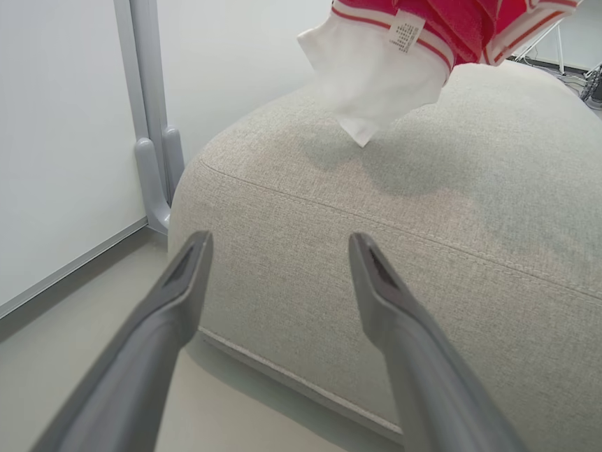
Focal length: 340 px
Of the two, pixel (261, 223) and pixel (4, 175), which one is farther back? Pixel (4, 175).
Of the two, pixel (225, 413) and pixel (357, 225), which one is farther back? Pixel (225, 413).
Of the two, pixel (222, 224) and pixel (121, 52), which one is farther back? Pixel (121, 52).
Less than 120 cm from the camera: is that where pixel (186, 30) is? Yes.
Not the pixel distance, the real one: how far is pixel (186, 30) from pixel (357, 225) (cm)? Roughly 51 cm.
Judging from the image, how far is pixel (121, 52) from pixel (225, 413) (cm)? Roughly 54 cm.
